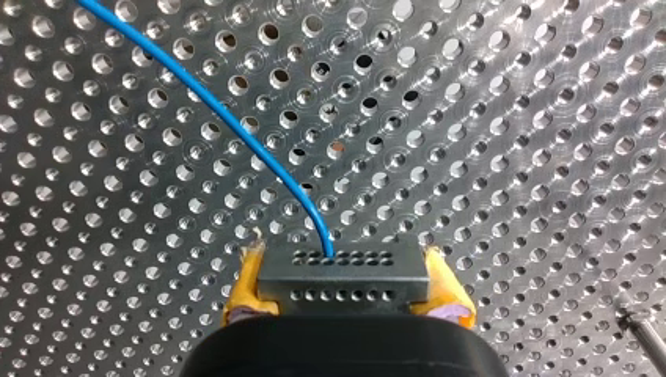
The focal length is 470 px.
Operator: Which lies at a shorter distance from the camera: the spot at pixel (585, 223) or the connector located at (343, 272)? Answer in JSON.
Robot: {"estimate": "connector located at (343, 272)"}
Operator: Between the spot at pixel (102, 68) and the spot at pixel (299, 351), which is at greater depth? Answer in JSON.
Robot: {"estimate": "spot at pixel (102, 68)"}
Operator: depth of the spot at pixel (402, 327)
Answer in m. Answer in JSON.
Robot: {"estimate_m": 0.081}
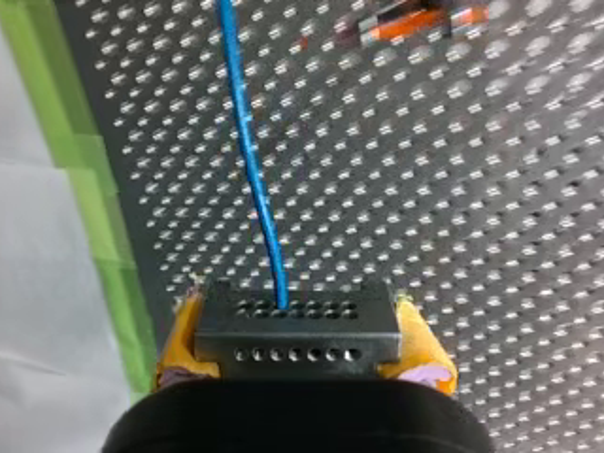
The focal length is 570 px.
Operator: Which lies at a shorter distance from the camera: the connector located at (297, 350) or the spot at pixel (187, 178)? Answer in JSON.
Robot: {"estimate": "connector located at (297, 350)"}
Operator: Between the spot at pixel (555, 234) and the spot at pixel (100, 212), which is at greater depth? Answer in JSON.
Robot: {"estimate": "spot at pixel (100, 212)"}
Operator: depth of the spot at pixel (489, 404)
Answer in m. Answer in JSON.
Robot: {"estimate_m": 0.418}
